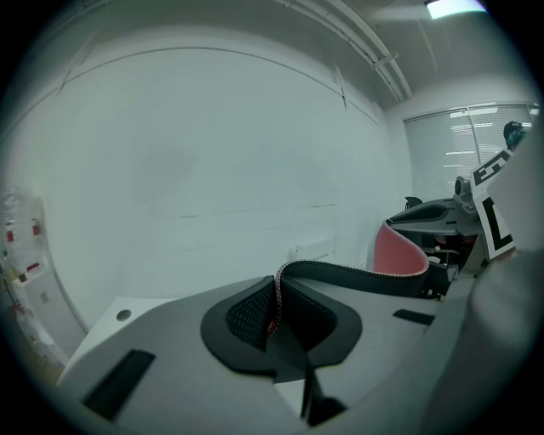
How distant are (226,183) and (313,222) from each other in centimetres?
57.8

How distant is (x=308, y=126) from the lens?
75.5cm

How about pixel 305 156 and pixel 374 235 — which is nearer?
pixel 305 156

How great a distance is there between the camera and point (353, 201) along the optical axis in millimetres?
1025

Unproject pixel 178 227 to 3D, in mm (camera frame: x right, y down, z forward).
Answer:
(-427, 53, 496)

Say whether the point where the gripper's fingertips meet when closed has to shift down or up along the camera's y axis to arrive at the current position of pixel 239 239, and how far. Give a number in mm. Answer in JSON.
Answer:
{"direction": "down", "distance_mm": 66}

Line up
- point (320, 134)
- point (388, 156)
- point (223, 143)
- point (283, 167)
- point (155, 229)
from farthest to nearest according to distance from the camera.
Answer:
1. point (388, 156)
2. point (320, 134)
3. point (283, 167)
4. point (223, 143)
5. point (155, 229)

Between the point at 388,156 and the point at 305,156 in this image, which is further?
the point at 388,156

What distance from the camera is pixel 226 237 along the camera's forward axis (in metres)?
0.596

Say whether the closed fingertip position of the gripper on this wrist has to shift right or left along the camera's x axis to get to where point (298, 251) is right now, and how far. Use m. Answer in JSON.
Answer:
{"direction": "right", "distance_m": 0.138}

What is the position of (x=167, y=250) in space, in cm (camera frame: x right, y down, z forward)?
(-48.2, 15.9, 47.8)

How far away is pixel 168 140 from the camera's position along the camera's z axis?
1.431 ft

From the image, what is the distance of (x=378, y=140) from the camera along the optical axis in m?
1.272

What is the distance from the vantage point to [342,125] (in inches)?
36.19

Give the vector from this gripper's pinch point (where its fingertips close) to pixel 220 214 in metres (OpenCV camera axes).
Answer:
(-0.257, -0.058, 0.467)

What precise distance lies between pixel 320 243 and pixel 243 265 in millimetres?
493

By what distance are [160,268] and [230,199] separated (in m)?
0.483

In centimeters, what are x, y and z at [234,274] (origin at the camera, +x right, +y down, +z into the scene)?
(-20.6, 31.2, 62.1)

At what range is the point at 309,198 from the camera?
0.800 meters

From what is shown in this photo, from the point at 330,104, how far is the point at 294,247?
1.205 meters

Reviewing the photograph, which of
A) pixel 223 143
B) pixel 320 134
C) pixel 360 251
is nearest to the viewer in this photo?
pixel 223 143

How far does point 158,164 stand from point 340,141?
4.026 feet

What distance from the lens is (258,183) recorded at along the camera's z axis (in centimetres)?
64.7

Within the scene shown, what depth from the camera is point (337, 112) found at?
34.93 inches

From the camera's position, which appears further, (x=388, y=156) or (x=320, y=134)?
(x=388, y=156)

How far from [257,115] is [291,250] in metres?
0.812

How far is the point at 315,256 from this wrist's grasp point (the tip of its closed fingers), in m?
0.754
